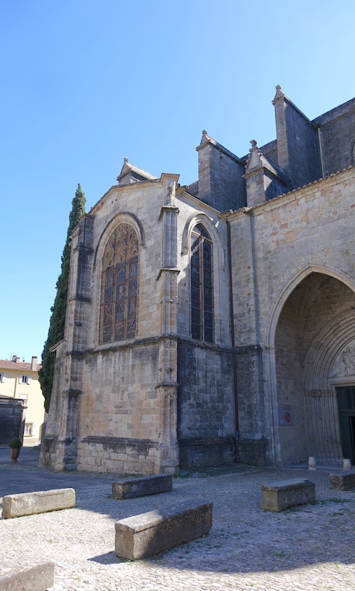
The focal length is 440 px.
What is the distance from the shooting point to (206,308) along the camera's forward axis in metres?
13.5

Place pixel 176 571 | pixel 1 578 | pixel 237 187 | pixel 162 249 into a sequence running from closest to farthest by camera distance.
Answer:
pixel 1 578, pixel 176 571, pixel 162 249, pixel 237 187

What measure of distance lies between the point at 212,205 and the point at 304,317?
5.13 meters

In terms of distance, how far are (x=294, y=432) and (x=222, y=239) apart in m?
6.50

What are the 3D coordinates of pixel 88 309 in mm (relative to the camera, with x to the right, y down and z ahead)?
(-3037, 481, 15156)

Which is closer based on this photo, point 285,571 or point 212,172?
point 285,571

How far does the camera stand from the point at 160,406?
1101 centimetres

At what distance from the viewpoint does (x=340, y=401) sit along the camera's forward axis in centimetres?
1418

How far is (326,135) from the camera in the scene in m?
18.0

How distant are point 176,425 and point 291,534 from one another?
598cm

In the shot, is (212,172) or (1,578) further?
(212,172)

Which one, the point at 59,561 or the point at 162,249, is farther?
the point at 162,249

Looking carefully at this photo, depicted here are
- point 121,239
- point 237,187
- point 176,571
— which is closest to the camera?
point 176,571

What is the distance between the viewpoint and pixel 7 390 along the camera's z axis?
34969 mm

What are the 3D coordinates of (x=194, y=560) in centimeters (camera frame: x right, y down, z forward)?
(17, 259, 433)

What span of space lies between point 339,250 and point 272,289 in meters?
2.34

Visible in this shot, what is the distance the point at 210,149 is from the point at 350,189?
6.41 m

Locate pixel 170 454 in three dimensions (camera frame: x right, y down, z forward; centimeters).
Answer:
(-17, 381, 1062)

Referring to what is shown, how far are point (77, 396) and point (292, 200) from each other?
29.7 feet

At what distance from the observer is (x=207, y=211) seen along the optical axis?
1428cm

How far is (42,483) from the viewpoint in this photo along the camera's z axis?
10445 mm

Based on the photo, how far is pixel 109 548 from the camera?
15.8ft

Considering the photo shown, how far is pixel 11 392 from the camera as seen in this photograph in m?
35.1
